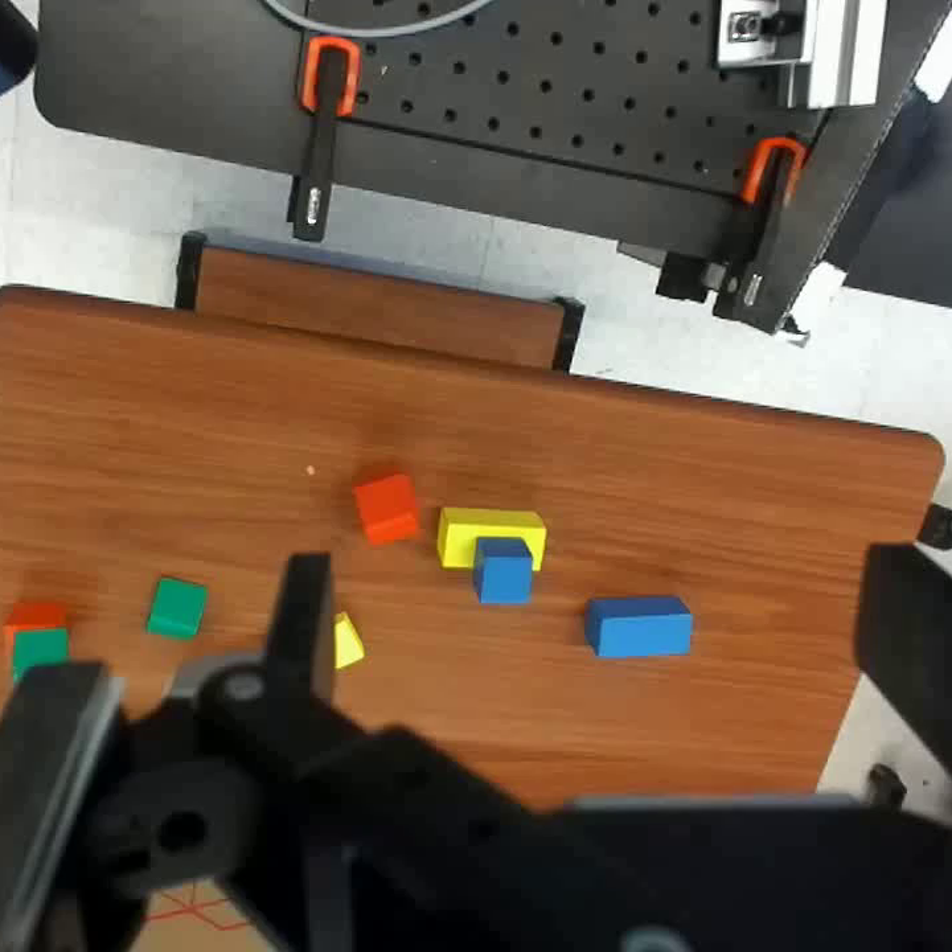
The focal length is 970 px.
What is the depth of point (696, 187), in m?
0.562
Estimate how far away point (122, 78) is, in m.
0.515
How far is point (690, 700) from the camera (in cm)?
67.8
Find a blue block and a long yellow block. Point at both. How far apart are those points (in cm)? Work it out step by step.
Blue block: pixel (632, 626), depth ≈ 61.7 cm
Long yellow block: pixel (468, 524), depth ≈ 57.7 cm
Offset across the image ≈ 12.5 cm
Depth offset = 61.7 - 57.7 = 4.0 cm
Distance = sqrt(offset across the image^2 + depth offset^2) = sqrt(12.5^2 + 4.0^2) = 13.1 cm
